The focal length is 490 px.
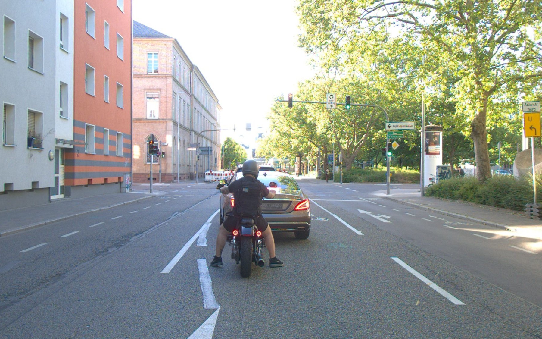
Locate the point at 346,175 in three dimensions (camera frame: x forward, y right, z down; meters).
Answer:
(55.56, 8.57, 0.67)

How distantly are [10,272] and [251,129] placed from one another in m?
44.8

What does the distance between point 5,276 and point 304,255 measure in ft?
15.6

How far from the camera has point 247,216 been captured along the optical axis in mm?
7198

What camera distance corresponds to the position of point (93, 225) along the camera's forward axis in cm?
1352

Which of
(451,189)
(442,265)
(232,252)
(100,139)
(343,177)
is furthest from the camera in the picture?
(343,177)

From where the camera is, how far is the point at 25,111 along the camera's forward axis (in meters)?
17.2

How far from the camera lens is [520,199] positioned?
55.3 ft

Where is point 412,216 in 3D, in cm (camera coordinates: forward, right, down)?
(1664, 482, 153)

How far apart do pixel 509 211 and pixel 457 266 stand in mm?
10403

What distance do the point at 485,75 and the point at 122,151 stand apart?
20359 mm

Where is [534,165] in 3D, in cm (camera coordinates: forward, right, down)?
(1785, 968, -12)

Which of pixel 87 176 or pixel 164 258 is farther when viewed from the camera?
pixel 87 176

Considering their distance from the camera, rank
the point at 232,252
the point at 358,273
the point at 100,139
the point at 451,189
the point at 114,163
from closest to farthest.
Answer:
1. the point at 232,252
2. the point at 358,273
3. the point at 451,189
4. the point at 100,139
5. the point at 114,163

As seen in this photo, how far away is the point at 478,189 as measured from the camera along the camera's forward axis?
20.5 meters

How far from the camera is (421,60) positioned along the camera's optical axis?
22.3 metres

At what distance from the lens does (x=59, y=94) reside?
66.5ft

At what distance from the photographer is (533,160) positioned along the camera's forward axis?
1873 cm

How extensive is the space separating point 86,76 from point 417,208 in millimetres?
16294

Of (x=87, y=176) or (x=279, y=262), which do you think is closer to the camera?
(x=279, y=262)

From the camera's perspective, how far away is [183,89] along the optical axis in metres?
54.7

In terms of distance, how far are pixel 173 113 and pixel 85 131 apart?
27.6 meters

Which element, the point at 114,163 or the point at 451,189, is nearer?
the point at 451,189
